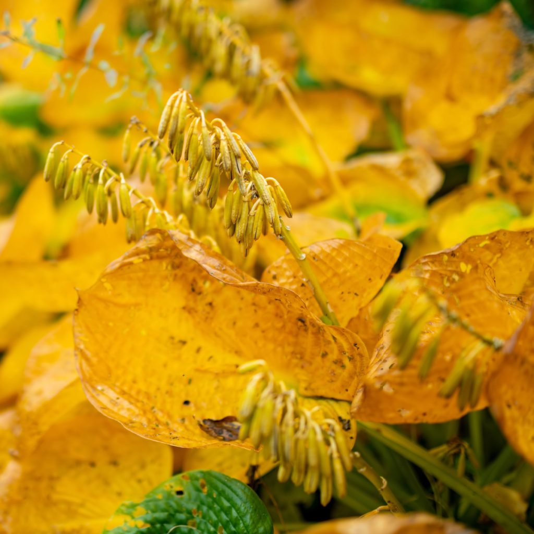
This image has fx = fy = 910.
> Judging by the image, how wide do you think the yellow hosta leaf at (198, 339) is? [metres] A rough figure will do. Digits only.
0.13
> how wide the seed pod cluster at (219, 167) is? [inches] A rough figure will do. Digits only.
2
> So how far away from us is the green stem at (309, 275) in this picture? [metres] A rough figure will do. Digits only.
0.57
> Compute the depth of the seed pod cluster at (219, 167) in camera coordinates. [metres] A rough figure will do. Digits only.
0.55
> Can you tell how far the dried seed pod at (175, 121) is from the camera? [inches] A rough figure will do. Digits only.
22
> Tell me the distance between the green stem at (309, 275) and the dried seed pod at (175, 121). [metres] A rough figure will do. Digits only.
0.13
